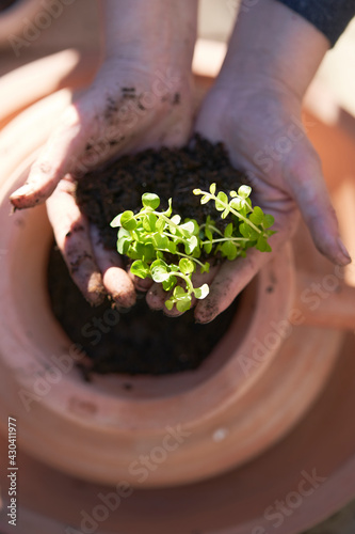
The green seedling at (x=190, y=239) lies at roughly 20.2 inches from the camera.
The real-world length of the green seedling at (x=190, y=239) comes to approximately 4.1 inches.
